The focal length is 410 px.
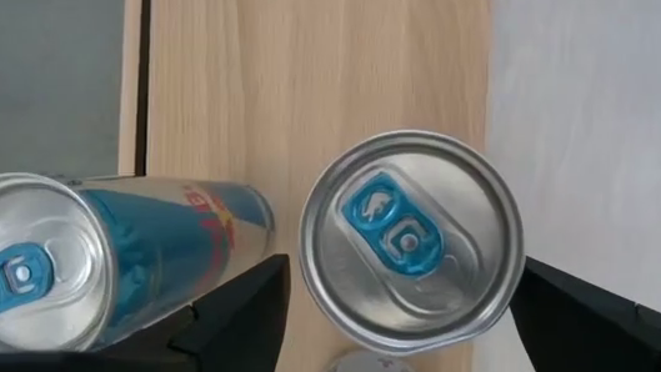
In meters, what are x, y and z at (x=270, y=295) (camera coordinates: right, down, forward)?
(-0.013, 0.024, 0.088)

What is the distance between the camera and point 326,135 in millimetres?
227

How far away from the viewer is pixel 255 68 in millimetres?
236

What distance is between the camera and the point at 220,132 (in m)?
0.241

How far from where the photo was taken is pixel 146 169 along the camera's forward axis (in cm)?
25.1

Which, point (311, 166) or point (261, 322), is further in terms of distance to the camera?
point (311, 166)

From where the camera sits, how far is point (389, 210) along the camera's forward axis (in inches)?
3.41

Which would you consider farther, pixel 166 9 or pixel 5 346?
pixel 166 9

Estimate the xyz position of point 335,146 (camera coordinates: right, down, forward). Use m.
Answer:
(0.003, -0.022, 0.226)

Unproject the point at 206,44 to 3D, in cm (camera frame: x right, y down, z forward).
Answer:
(-7.1, -8.1, 24.2)

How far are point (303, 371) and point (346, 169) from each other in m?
0.181

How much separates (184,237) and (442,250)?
0.084 m

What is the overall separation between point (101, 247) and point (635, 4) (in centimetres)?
30.3

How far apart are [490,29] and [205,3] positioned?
0.525 feet

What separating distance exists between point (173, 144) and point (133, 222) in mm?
146

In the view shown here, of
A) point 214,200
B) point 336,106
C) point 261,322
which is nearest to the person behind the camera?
point 261,322

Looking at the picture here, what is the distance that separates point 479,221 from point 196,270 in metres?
0.095

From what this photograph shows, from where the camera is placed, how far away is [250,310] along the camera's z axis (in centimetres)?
7.8

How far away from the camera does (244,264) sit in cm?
18.4

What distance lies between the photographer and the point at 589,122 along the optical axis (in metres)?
0.242

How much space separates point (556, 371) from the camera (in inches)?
3.10

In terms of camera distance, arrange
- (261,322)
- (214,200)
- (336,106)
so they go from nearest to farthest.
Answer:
1. (261,322)
2. (214,200)
3. (336,106)
